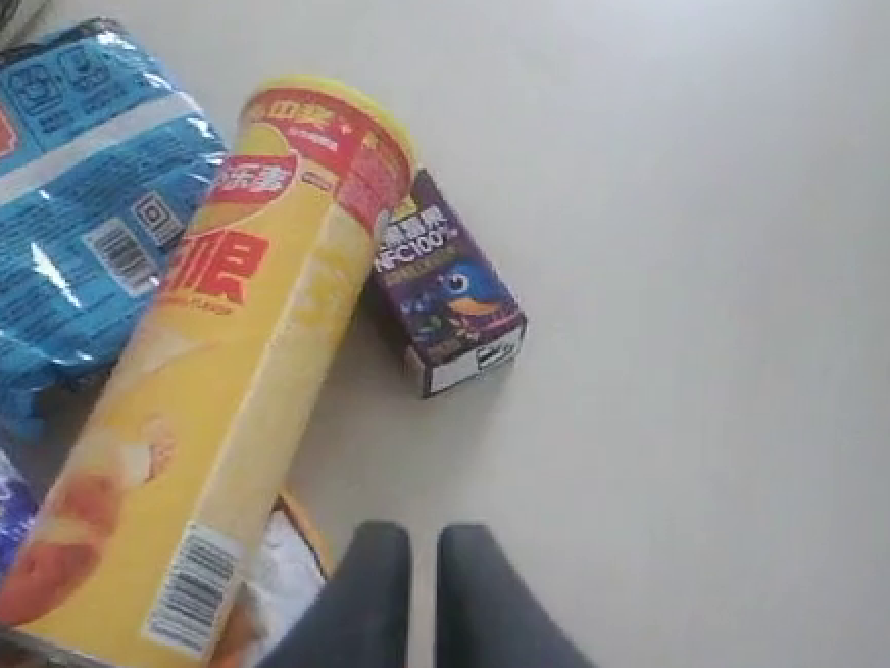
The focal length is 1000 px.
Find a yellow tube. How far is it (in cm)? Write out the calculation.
Pixel: (211, 413)
Opposite edges: (88, 666), (370, 101)
Apparent span = √((370 - 88)² + (666 - 101)²) = 631 px
Physical span ≈ 20.8 cm
Depth = focal length × physical span / apparent span = 1000 × 20.8 / 631 = 33.0 cm
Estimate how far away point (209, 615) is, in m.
0.30
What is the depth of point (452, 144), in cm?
47.4
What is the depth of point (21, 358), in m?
0.37
